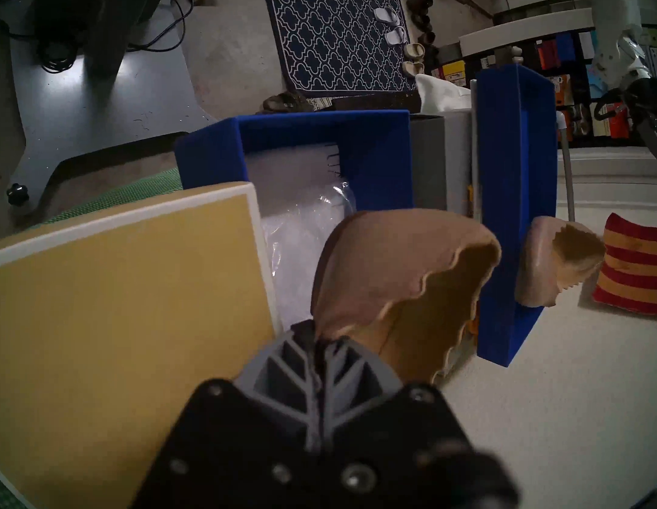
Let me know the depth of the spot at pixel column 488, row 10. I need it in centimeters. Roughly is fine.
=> Approx. 286 centimeters
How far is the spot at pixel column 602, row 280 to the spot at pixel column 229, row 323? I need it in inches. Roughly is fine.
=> Approx. 26 inches
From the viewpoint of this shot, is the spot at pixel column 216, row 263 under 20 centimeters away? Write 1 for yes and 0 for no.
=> 1
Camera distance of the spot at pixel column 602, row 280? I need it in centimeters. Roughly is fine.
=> Approx. 48 centimeters
